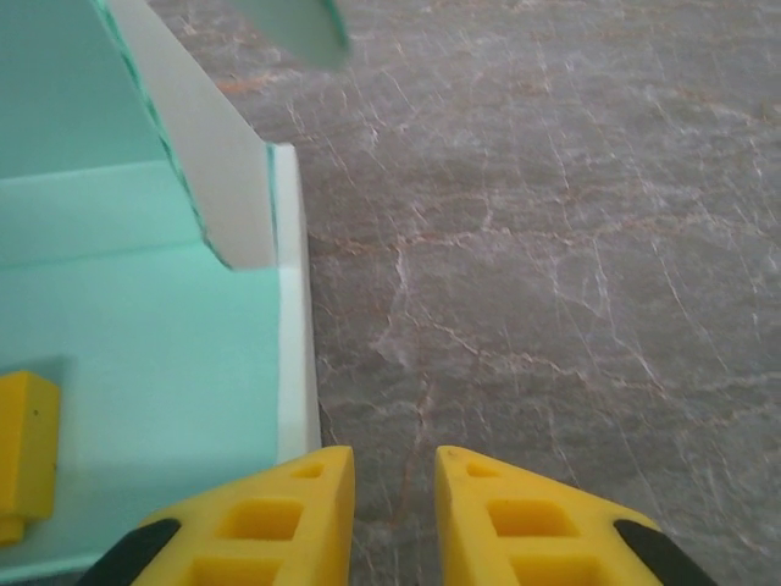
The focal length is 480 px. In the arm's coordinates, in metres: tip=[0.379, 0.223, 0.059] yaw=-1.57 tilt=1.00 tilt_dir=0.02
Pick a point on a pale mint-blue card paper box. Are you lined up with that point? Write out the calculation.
Pale mint-blue card paper box: pixel (160, 354)
Going straight down, the gripper lands at: (403, 499)
Offset right in the picture: about -0.078 m
Offset up in the picture: about 0.043 m
Picture right, in the arm's axes = (cos(yaw), sin(yaw)) = (cos(-1.57), sin(-1.57)) = (0.001, -1.000)
Picture up, in the arm's axes = (-sin(yaw), cos(yaw)) = (1.000, 0.001)
Move = offset right * picture right + offset up * picture up = -0.078 * (0.001, -1.000) + 0.043 * (1.000, 0.001) = (0.043, 0.078) m
New position = tip + move = (0.379, 0.223) + (0.043, 0.078) = (0.422, 0.301) m
Length of the move = sqrt(0.043^2 + 0.078^2) = 0.089 m
Lined up (within 0.02 m)? 0.089 >= 0.02, so no
